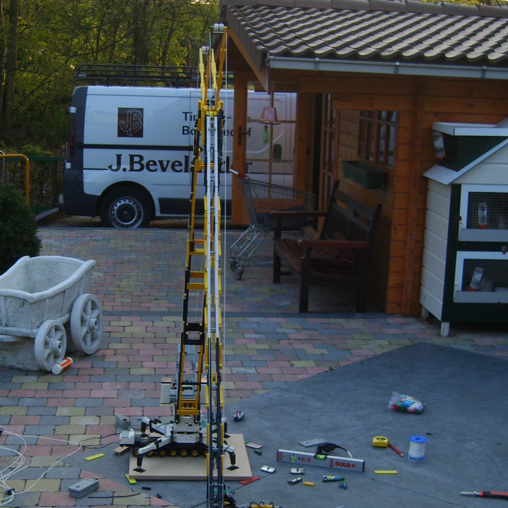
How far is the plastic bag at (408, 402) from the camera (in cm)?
542.6
